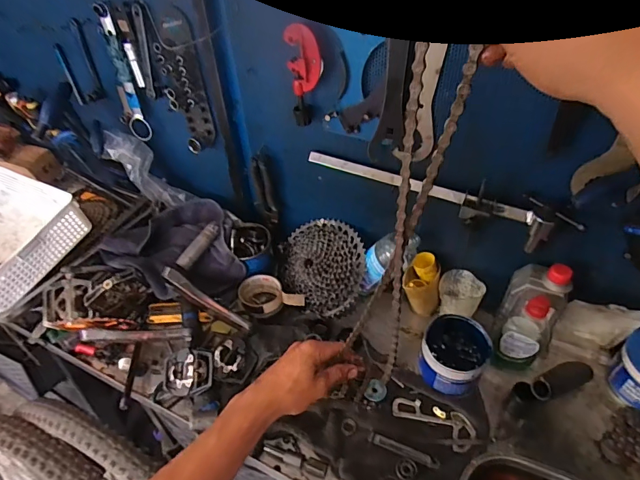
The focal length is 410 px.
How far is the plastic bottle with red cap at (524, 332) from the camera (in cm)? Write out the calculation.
Opposite edges: (538, 295), (515, 370)
Real size across the line of sight ≈ 12.7 cm
Size in pixels = √((538 - 515)² + (370 - 295)²) = 78 px
Depth = focal length · real size / size in pixels = 410 · 12.7 / 78 = 66.8 cm
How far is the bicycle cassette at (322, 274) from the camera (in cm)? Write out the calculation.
Opposite edges: (322, 218), (322, 318)
Real size across the line of sight ≈ 19.3 cm
Size in pixels = 318 - 218 = 100 px
Depth = focal length · real size / size in pixels = 410 · 19.3 / 100 = 79.1 cm
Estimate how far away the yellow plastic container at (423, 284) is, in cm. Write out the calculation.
Opposite edges: (424, 251), (421, 316)
Real size across the line of sight ≈ 12.0 cm
Size in pixels = √((424 - 421)² + (316 - 251)²) = 65 px
Depth = focal length · real size / size in pixels = 410 · 12.0 / 65 = 75.7 cm
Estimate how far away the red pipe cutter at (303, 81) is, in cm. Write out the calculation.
Opposite edges: (293, 22), (307, 125)
Real size across the line of sight ≈ 15.9 cm
Size in pixels = √((307 - 293)² + (125 - 22)²) = 104 px
Depth = focal length · real size / size in pixels = 410 · 15.9 / 104 = 62.7 cm
